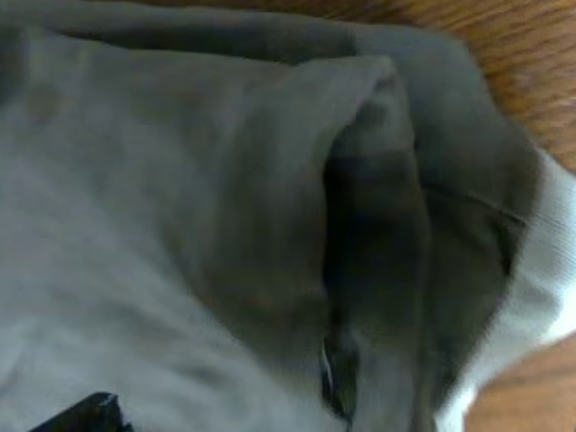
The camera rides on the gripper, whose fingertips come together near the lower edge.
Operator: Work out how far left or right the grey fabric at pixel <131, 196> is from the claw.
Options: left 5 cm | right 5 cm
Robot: left 5 cm
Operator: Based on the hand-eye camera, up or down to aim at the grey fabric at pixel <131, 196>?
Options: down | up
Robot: up
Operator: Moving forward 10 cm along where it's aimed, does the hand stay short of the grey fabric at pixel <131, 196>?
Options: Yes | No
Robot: No
